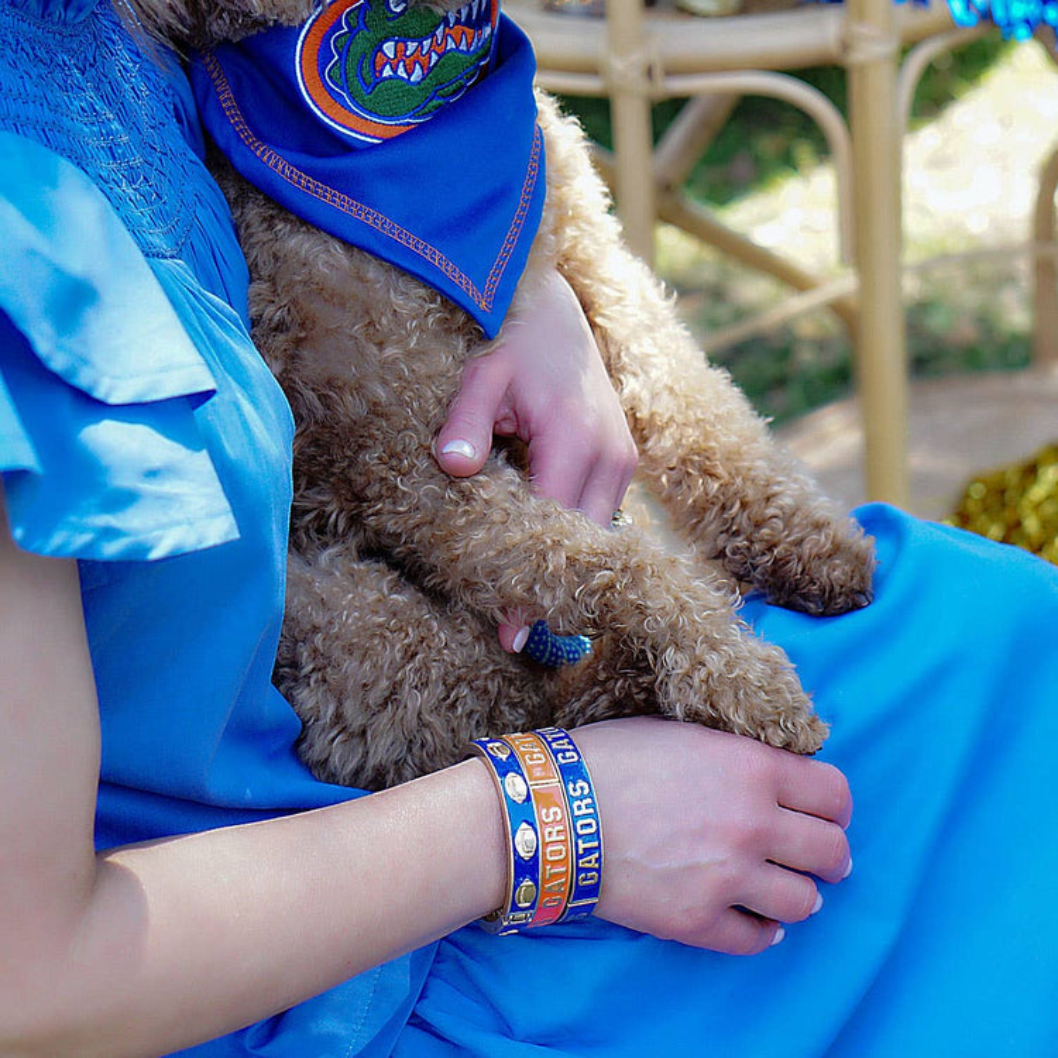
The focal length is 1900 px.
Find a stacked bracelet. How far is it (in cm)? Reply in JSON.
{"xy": [545, 828], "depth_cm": 60.7}
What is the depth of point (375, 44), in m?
0.696
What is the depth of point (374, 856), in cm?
57.8
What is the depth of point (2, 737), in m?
0.508
